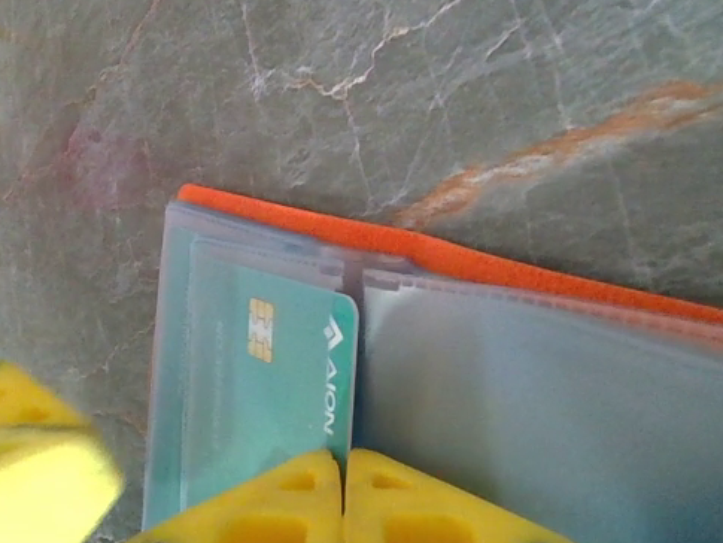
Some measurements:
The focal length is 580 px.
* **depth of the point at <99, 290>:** 19 centimeters
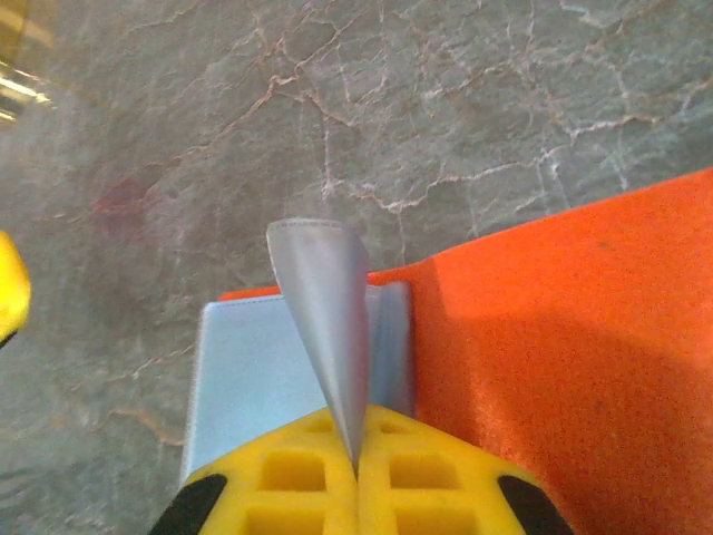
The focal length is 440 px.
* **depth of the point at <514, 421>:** 8 centimeters
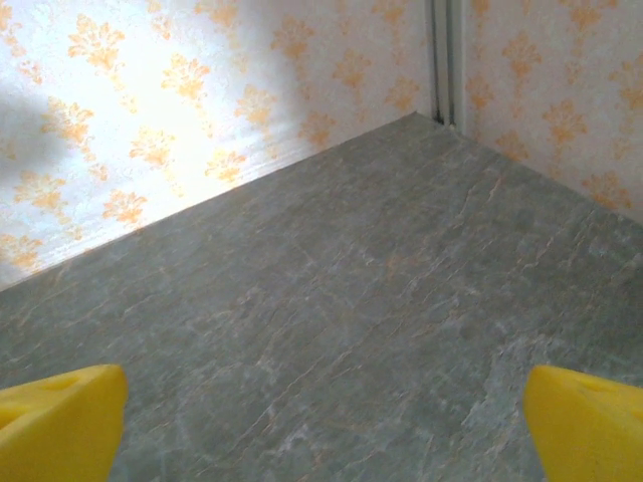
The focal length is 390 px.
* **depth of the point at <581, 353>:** 28 centimeters
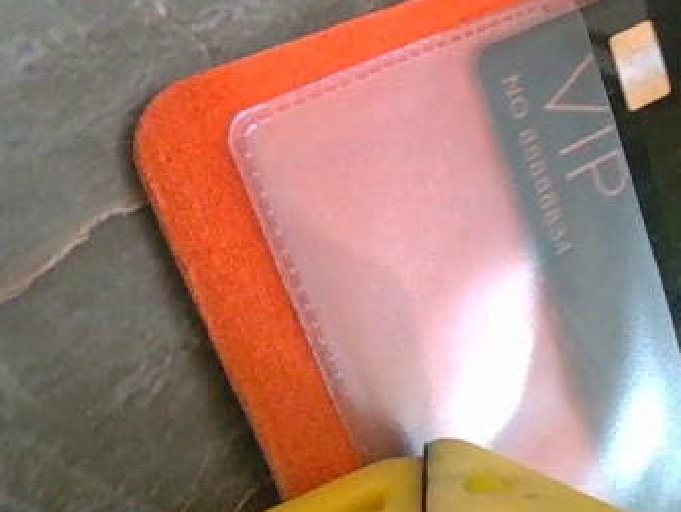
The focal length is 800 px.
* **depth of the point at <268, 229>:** 8 centimeters
